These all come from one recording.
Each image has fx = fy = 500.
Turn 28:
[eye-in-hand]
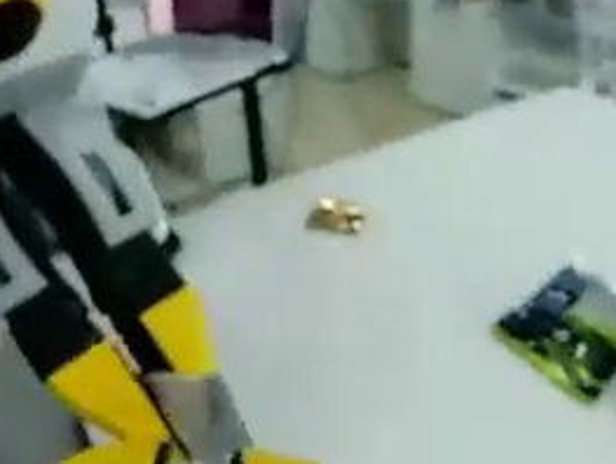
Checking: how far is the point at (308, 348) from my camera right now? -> It's 39.2cm away.
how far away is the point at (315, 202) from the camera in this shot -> Around 59.6cm.
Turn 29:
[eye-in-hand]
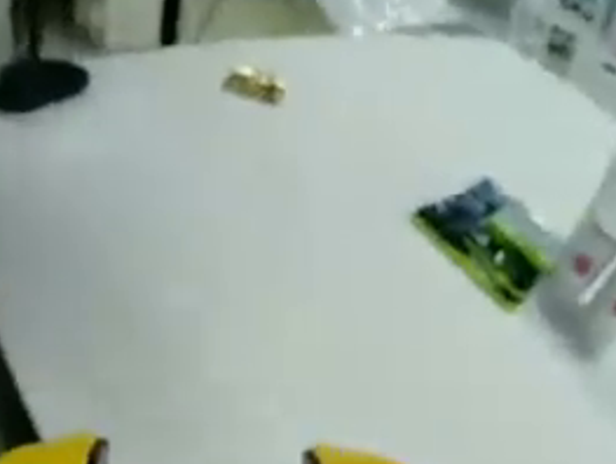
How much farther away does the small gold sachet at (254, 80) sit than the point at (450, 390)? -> Just about 22.8cm.
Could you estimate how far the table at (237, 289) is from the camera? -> About 29.8cm.
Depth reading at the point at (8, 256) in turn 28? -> Maybe 12.2cm.
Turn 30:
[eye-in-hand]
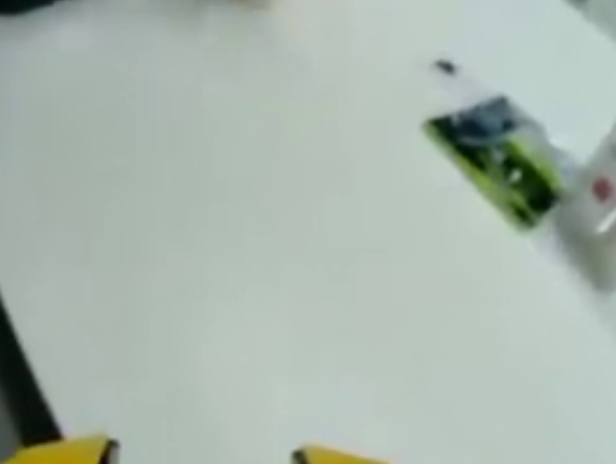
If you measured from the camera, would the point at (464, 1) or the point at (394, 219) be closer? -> The point at (394, 219), it seems.
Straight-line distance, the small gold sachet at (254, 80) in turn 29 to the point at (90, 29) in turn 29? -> The distance is about 171.2cm.
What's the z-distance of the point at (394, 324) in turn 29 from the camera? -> 31.3cm, roughly.
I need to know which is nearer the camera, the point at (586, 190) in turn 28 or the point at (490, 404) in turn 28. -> That's the point at (490, 404) in turn 28.
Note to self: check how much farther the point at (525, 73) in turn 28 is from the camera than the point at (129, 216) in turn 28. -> 168.3cm, approximately.
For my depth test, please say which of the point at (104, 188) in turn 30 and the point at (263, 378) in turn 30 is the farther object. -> The farther one is the point at (104, 188) in turn 30.
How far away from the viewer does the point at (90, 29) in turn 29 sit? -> The point at (90, 29) in turn 29 sits about 182.9cm away.
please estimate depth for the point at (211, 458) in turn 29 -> I'd say 21.4cm.
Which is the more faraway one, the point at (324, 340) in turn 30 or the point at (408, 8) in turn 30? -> The point at (408, 8) in turn 30 sits farther back.
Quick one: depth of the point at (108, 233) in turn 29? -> That's 30.0cm.
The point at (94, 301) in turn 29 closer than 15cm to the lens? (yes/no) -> No
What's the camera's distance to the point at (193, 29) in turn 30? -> I'd say 37.7cm.
